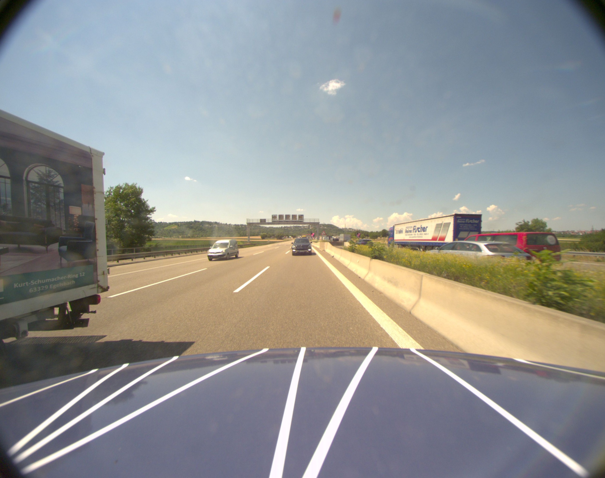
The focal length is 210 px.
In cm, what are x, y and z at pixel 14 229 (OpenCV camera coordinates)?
(-322, -14, 236)

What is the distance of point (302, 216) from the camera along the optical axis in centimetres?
6002

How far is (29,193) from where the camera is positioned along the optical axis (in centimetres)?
250

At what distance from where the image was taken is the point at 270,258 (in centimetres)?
1909

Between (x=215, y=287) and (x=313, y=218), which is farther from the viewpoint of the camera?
(x=313, y=218)

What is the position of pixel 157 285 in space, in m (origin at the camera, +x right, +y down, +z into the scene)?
(-5.76, 1.76, 8.39)

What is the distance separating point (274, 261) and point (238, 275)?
599 cm

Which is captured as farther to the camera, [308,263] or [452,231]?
[452,231]

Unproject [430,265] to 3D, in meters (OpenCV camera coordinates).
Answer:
(3.22, 0.60, 5.38)

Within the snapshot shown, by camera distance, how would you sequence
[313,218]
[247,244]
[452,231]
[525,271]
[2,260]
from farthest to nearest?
[313,218]
[247,244]
[452,231]
[525,271]
[2,260]

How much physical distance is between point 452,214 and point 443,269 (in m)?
19.6

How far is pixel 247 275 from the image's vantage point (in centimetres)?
1026

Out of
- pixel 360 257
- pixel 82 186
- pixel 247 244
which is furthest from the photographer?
pixel 247 244

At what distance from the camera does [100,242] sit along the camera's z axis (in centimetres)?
334

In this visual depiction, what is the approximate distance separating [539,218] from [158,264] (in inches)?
2467

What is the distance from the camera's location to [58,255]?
2.78 m

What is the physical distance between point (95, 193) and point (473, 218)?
24322 mm

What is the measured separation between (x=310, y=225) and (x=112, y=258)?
6100 cm

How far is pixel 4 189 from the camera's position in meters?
2.30

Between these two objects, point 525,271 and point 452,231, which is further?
point 452,231

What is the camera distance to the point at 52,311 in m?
2.68

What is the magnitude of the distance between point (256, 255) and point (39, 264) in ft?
68.1

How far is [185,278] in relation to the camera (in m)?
9.79
